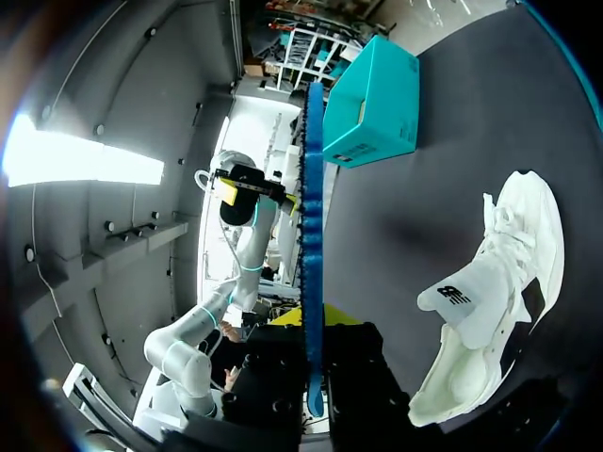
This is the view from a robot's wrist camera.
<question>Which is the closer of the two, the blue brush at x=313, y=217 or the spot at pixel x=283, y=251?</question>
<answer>the blue brush at x=313, y=217</answer>
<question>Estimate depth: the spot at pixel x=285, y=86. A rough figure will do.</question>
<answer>381 centimeters</answer>
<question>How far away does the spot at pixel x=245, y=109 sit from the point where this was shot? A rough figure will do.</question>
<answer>399 centimeters</answer>
